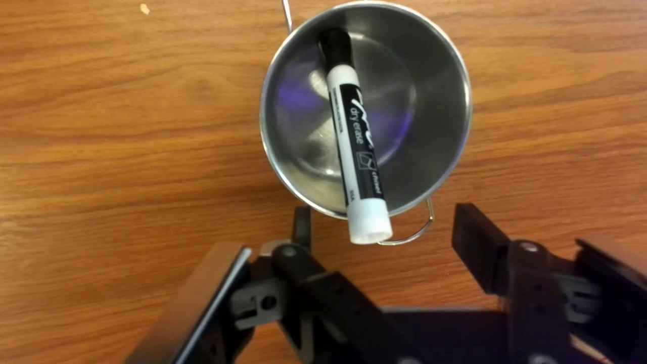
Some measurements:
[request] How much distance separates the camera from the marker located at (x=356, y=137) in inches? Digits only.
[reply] 5.6
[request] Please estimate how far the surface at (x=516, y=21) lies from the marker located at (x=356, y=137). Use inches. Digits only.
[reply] 6.2
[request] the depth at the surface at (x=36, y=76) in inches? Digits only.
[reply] 8.1
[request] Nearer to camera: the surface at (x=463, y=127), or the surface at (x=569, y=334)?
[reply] surface at (x=569, y=334)
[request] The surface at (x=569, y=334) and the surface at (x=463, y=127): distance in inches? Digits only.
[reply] 4.3
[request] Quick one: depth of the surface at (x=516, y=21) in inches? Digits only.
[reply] 9.0
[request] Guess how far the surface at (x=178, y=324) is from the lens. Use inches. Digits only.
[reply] 3.5
